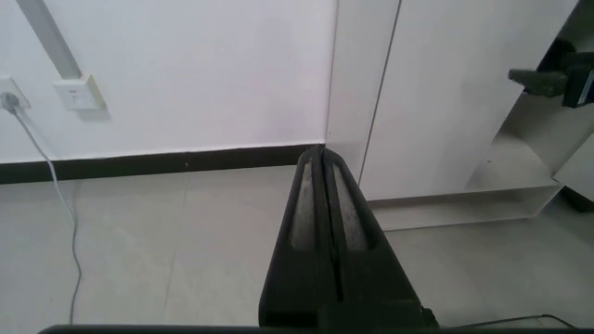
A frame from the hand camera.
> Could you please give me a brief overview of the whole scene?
The view shows an indoor area with a pale floor, a white wall with a dark baseboard, and a white cabinet-like unit on the right. A cable runs down from a plug at the left side of the wall. A dark gripper with two fingers close together is in the lower middle, and another dark object reaches in at the upper right.
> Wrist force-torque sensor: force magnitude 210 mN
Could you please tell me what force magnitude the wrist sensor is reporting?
The wrist sensor is reporting a force magnitude of 210 mN.
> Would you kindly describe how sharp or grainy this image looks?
The image is fairly soft and slightly grainy, though the main shapes are still easy to make out.
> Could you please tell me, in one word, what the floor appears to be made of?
Tile
> Please determine whether the spot at pixel column 424, row 109 is closer to the camera than the spot at pixel column 161, row 240. Return JSON.
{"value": true}
